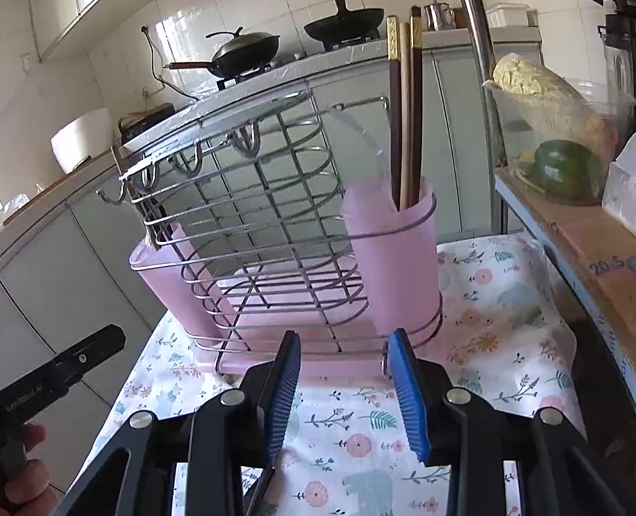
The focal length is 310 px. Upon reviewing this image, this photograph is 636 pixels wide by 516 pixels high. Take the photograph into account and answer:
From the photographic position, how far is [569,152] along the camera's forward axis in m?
0.297

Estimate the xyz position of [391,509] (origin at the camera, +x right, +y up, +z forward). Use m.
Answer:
(0.047, -0.179, 0.165)

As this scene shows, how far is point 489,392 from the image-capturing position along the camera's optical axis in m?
0.214

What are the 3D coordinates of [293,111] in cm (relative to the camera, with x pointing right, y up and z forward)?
(-8.4, 45.9, 91.0)

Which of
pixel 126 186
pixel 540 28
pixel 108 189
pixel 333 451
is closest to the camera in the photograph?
pixel 126 186

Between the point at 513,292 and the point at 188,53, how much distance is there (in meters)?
1.731

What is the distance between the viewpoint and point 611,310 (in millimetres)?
187

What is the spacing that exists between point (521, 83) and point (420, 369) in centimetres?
45.9

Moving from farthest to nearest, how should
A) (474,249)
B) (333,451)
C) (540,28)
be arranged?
(540,28), (474,249), (333,451)

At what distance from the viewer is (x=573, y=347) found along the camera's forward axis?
0.211m

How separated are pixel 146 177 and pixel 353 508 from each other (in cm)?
28.6

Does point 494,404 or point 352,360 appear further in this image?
point 352,360

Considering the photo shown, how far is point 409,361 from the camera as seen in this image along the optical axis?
3.68 inches

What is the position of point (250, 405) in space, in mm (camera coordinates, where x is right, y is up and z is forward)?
(-19, -40, 77)

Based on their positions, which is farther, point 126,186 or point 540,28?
point 540,28

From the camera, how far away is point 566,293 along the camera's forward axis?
0.966ft

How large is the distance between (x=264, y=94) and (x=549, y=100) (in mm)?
809

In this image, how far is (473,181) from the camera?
0.959m

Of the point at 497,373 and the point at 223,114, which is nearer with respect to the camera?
the point at 497,373

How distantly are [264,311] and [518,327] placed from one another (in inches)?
10.22

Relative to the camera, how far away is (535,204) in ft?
1.142

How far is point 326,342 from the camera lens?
0.281 meters

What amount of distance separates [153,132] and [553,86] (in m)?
1.186
